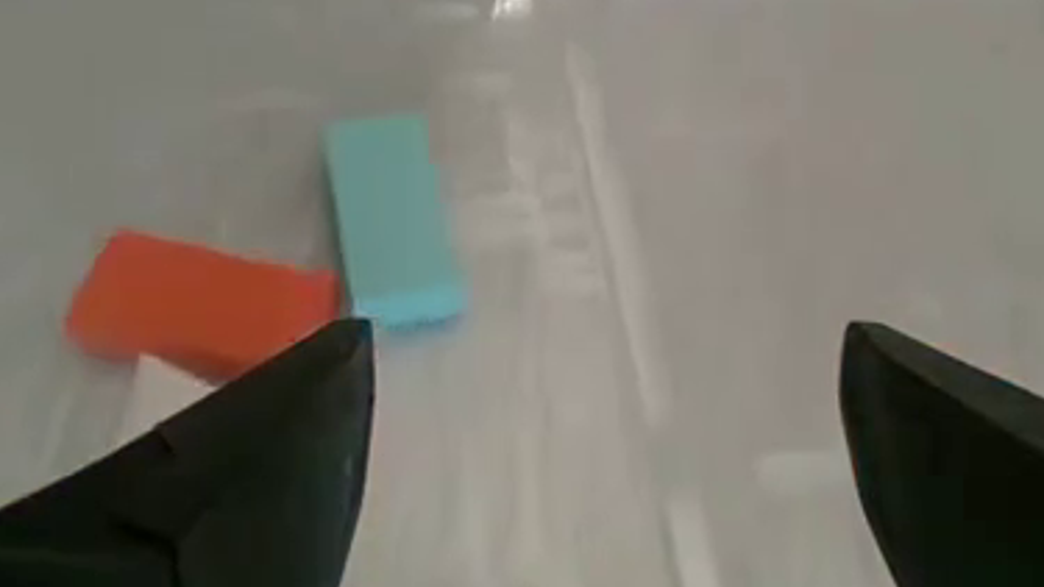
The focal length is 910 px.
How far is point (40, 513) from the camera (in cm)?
6.1
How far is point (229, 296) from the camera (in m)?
0.231
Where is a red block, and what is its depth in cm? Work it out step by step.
Position in the image: (204, 307)
Opposite edges: (190, 370), (215, 250)
Span in pixels = sqrt((215 - 190)^2 + (370 - 250)^2) = 123 px
True span ≈ 3.1 cm
Depth = focal length * true span / span in pixels = 910 * 3.1 / 123 = 22.9 cm
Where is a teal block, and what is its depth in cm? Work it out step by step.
Position in the image: (402, 274)
Opposite edges: (339, 231), (443, 211)
Span in pixels = sqrt((443 - 339)^2 + (231 - 211)^2) = 106 px
True span ≈ 2.9 cm
Depth = focal length * true span / span in pixels = 910 * 2.9 / 106 = 24.9 cm
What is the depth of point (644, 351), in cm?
24.5
